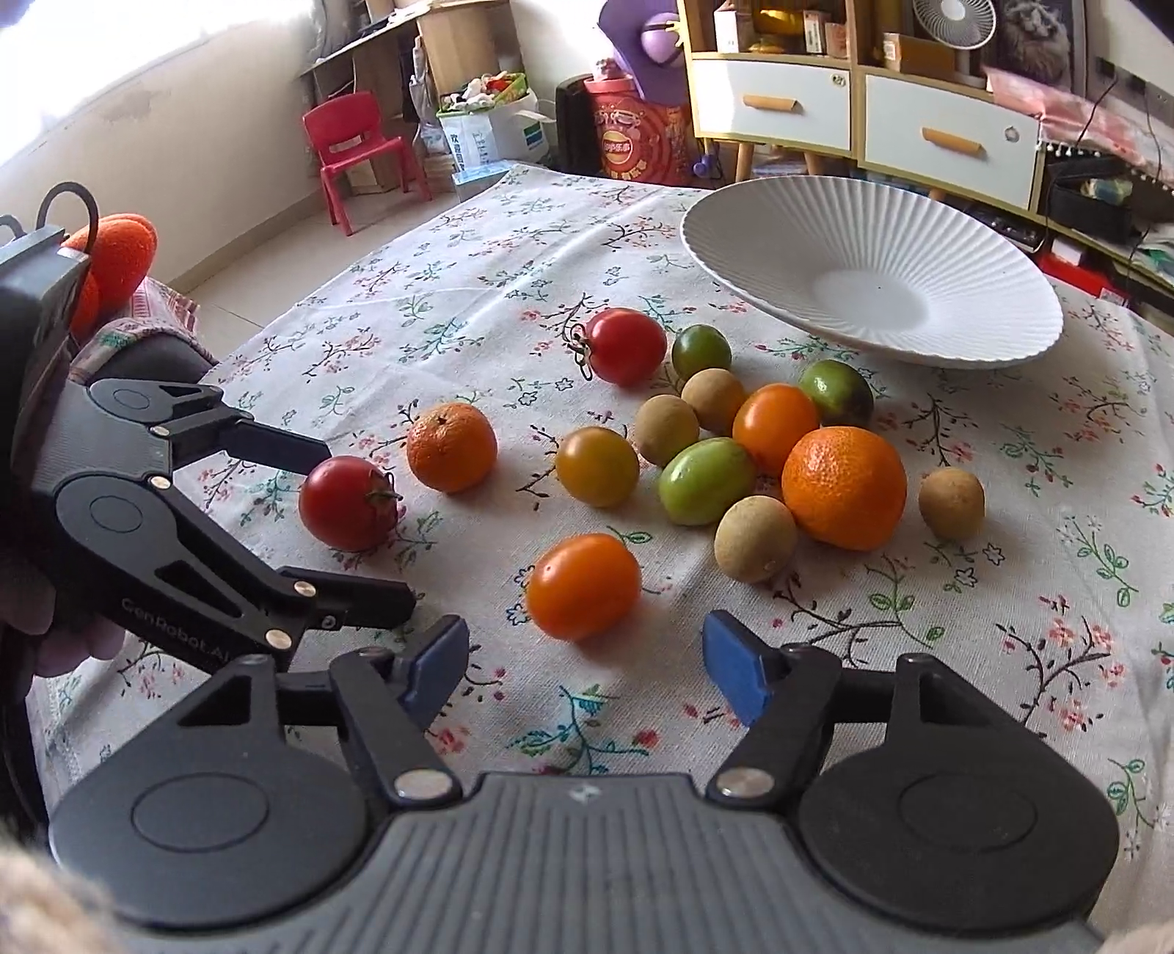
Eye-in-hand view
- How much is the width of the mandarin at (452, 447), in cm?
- Maybe 3.6 centimeters.
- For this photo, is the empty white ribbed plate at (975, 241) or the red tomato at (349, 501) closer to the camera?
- Going with the red tomato.
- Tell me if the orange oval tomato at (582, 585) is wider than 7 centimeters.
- no
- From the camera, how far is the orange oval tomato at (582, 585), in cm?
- About 15.4 centimeters.
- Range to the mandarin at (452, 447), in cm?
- Roughly 20.3 centimeters from the viewpoint.
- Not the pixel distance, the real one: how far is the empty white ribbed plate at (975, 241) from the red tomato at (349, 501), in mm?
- Approximately 362 millimeters.
